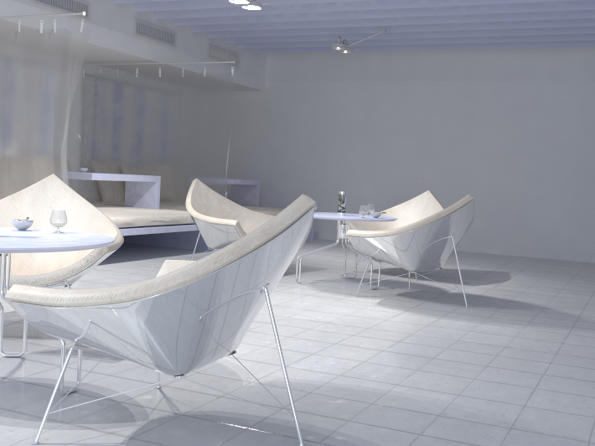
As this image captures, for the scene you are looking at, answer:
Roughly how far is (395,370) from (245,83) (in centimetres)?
724

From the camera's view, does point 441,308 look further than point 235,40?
No

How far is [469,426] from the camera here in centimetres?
251

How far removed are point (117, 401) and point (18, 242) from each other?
64 centimetres

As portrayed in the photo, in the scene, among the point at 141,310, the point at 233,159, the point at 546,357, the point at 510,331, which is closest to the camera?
the point at 141,310

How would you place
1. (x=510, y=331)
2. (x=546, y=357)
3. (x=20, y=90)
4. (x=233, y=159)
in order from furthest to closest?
(x=233, y=159)
(x=20, y=90)
(x=510, y=331)
(x=546, y=357)

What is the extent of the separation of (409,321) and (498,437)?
1.95 metres

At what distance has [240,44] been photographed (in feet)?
31.7

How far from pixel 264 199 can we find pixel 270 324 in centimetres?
646

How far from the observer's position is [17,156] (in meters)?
6.00

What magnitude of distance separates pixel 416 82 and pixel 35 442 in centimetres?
800

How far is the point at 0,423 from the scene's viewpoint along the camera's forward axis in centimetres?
236

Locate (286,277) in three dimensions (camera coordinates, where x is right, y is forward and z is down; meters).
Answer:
(-0.09, 6.01, 0.44)

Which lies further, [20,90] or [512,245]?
[512,245]

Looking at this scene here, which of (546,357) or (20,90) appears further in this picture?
(20,90)

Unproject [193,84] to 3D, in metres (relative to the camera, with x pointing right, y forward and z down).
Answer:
(-1.10, 7.88, -1.47)

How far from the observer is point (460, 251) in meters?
9.15

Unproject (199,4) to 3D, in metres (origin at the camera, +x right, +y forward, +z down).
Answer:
(-0.98, 7.45, -2.19)

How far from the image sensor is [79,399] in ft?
8.64

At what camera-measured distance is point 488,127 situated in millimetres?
9085

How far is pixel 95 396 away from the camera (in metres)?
2.68

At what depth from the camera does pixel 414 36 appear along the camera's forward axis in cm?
828

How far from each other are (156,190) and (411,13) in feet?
10.6
